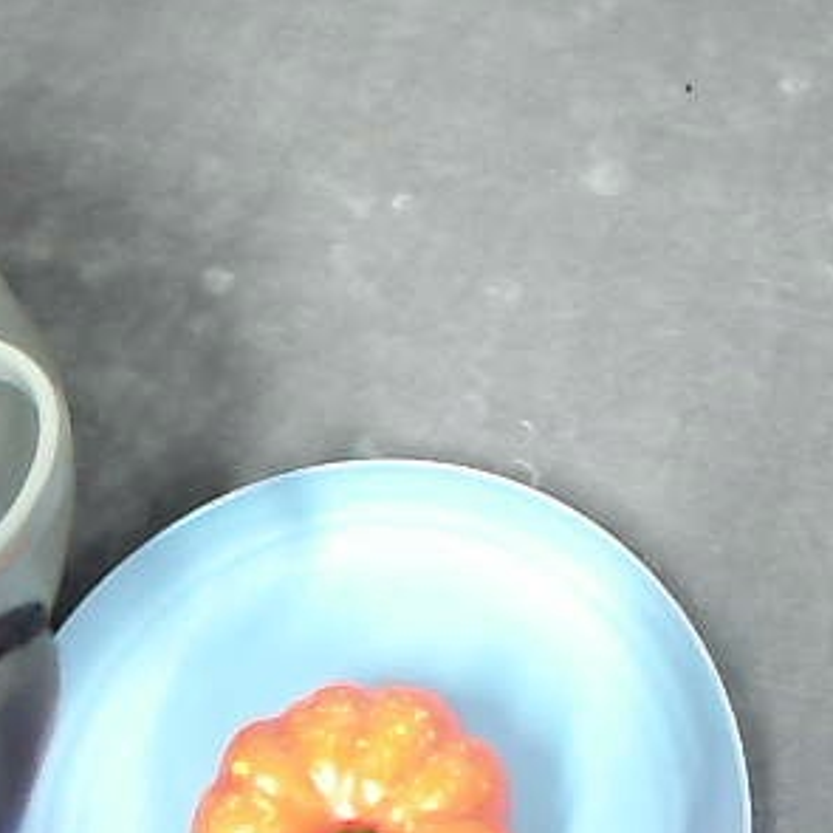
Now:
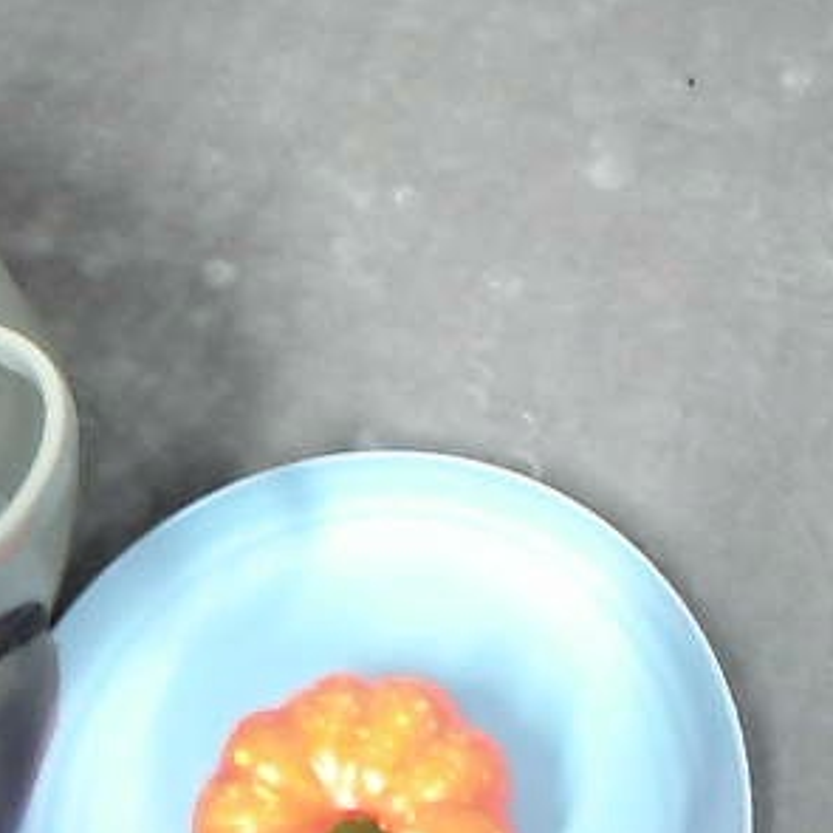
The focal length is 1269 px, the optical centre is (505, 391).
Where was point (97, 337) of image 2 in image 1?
[96, 345]
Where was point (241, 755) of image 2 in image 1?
[240, 765]
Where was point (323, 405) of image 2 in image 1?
[321, 413]
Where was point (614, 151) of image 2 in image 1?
[612, 157]
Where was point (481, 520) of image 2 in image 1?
[479, 528]
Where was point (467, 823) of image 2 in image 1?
out of view
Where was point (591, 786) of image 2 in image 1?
[590, 795]
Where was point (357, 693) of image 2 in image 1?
[355, 703]
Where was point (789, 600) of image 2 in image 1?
[788, 607]
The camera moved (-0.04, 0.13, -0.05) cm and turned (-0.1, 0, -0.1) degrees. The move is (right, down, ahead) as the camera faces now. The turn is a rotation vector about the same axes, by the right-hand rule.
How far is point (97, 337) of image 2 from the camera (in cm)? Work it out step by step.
Same point in image 1: (96, 345)
Lens distortion: small
Without the rotation = (96, 345) rotated by (0.1, 0, 0.1) degrees = (96, 342)
Disparity in y = 342 - 337 = 5 px, too small to triangulate
Depth by eye ~ 43.7 cm
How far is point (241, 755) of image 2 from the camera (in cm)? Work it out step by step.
Same point in image 1: (240, 765)
Lens distortion: small
Without the rotation = (240, 765) rotated by (0.1, 0, 0.1) degrees = (239, 762)
Disparity in y = 762 - 755 = 7 px, too small to triangulate
Depth by eye ~ 30.6 cm
